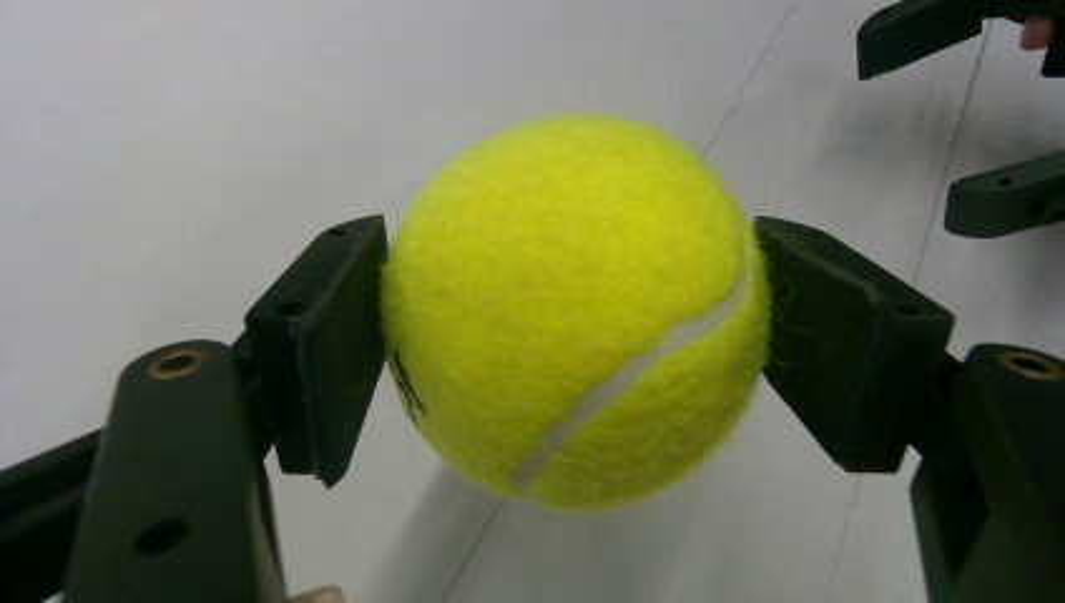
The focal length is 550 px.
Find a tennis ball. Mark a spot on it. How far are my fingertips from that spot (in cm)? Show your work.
Where the fingertips would meet: pixel (556, 278), depth ~ 10.8 cm
Tennis ball: pixel (573, 287), depth ~ 7.7 cm
Ahead = object depth - fingertip depth = 7.7 - 10.8 = -3.1 cm
Right of the fingertips ~ 0.1 cm
Down from the fingertips ~ 0.3 cm
Distance = sqrt(ahead**2 + right**2 + down**2) = sqrt((-3.1)**2 + 0.1**2 + 0.3**2) = 3.1 cm
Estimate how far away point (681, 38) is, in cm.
26.2
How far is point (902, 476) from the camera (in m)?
0.17
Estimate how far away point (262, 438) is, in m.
0.08
